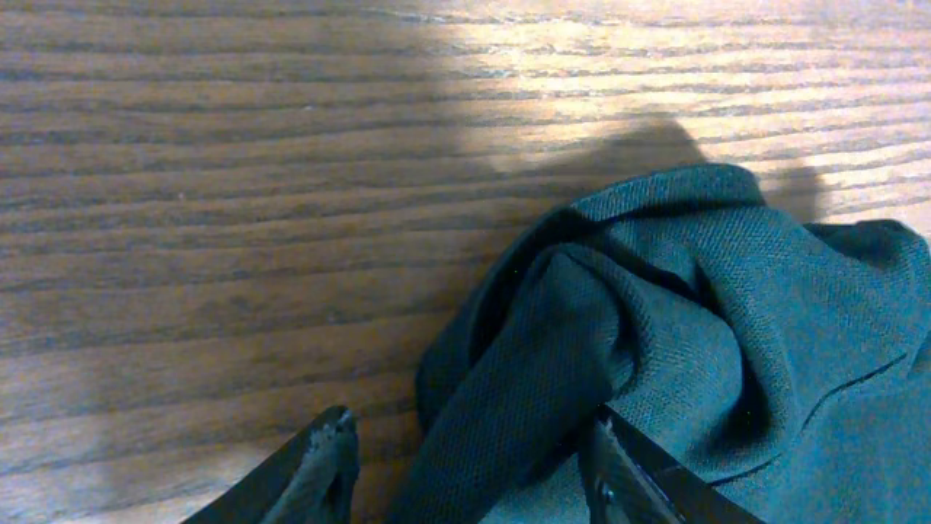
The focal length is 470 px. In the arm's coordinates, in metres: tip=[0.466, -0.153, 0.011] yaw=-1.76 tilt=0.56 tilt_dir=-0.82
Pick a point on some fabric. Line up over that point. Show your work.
Fabric: pixel (690, 310)
Where the gripper would land: (464, 430)
Error right in the image ≈ 0.047 m
Error up in the image ≈ 0.023 m
Image right, in the arm's axes = (cos(yaw), sin(yaw)) = (cos(-1.76), sin(-1.76)) = (-0.188, -0.982)
Image up, in the arm's axes = (-sin(yaw), cos(yaw)) = (0.982, -0.188)
Move = error right · image right + error up · image up = 0.047 · (-0.188, -0.982) + 0.023 · (0.982, -0.188) = (0.014, -0.050) m
Target = tip + move = (0.466, -0.153) + (0.014, -0.050) = (0.480, -0.203) m
Length of the move = √(0.014² + (-0.050)²) = 0.052 m
Lined up already (within 0.02 m)? 0.052 ≥ 0.02, so no
